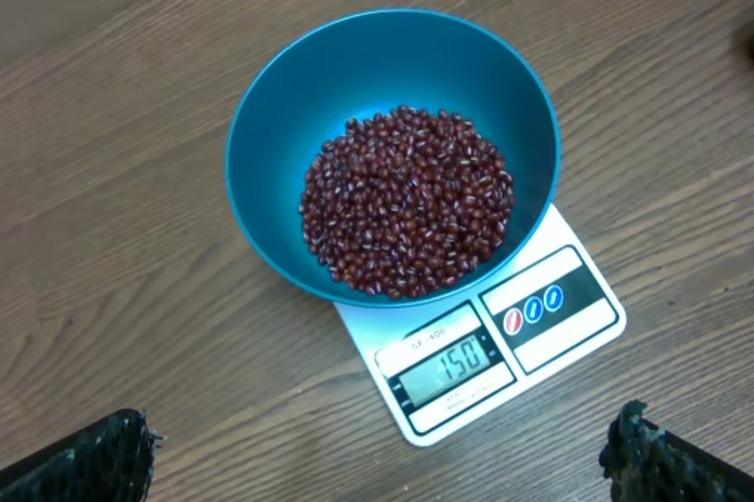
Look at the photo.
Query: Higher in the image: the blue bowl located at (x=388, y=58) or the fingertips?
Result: In the image, the blue bowl located at (x=388, y=58) appears higher than the fingertips.
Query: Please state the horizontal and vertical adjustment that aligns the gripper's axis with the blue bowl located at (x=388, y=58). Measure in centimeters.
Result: Shift 0.2 centimeters right and 5.8 centimeters up.
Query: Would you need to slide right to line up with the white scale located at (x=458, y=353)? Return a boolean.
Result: True
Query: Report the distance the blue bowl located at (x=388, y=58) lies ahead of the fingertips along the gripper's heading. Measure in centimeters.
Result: The blue bowl located at (x=388, y=58): 24.2 centimeters.
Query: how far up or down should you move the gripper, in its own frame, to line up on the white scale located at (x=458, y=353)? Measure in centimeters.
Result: You'd move 10.2 centimeters down.
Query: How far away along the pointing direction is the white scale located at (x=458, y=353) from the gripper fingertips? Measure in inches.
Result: It's 6.6 inches.
